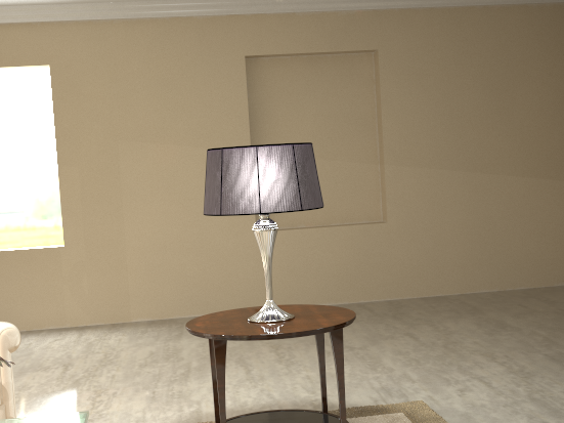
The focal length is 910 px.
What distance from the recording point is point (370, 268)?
7.07 meters

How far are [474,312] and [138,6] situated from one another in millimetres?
3286

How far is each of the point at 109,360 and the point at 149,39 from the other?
2.53m

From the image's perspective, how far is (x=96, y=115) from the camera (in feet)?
22.1

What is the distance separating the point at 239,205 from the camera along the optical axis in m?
3.35

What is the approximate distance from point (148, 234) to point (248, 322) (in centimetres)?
340

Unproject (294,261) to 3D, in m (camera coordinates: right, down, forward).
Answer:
(0.09, 0.39, 6.98)

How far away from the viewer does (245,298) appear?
6.94 meters

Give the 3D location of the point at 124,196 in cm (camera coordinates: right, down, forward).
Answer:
(-118, -11, 678)

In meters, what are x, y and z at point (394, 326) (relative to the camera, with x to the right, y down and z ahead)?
(0.75, 0.76, 5.99)

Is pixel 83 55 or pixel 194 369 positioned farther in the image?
pixel 83 55

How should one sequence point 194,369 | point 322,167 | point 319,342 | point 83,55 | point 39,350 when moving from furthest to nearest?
point 322,167 > point 83,55 > point 39,350 > point 194,369 > point 319,342

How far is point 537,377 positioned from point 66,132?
390 cm

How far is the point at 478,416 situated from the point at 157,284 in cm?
352

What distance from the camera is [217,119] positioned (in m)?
6.85

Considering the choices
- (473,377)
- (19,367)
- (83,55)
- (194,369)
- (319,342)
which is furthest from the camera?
(83,55)

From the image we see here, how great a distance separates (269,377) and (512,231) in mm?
3192

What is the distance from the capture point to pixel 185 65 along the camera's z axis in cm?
680

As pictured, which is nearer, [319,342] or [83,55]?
[319,342]

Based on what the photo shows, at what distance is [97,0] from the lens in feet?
21.6

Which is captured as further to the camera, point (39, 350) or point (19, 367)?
point (39, 350)

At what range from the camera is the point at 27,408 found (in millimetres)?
4425

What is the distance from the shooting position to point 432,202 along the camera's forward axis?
7.12 meters
